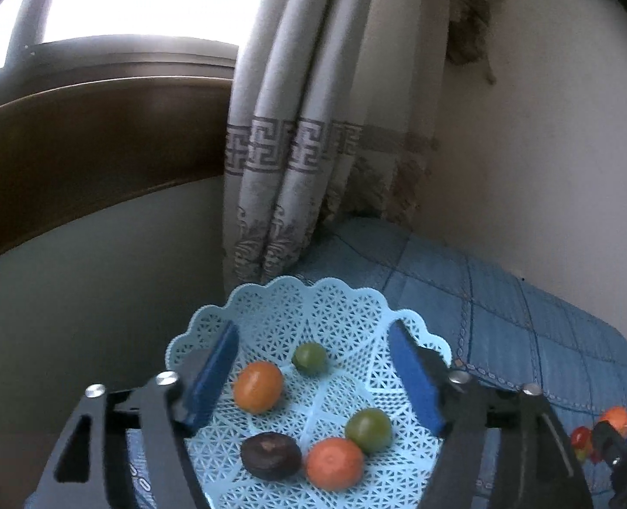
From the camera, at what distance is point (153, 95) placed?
0.179 metres

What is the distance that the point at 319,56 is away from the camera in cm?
18.8

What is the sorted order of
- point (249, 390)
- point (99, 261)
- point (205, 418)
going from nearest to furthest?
point (205, 418)
point (249, 390)
point (99, 261)

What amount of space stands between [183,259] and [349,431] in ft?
0.822

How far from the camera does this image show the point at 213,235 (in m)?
0.316

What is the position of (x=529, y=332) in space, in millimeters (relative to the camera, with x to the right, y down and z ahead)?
(323, 115, 291)

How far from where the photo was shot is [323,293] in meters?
0.246

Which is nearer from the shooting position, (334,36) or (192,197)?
(334,36)

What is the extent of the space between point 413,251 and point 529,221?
85.0 cm

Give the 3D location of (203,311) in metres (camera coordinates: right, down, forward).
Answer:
(-0.083, 0.043, 0.188)

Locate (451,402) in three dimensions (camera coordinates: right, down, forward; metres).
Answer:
(0.041, 0.044, 0.063)

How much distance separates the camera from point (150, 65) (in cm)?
22.1

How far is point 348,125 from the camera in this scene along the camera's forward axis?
36.1 cm

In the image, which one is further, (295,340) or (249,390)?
(295,340)

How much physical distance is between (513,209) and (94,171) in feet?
4.096

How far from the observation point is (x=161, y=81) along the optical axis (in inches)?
6.96

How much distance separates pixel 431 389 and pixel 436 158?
111.7 centimetres

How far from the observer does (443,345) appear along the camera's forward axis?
0.192 metres

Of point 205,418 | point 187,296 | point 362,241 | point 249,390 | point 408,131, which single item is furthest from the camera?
point 408,131

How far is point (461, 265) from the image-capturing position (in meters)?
0.427

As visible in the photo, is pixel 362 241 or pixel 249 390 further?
pixel 362 241

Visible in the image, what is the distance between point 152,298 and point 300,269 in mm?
180

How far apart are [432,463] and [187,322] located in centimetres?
31.6
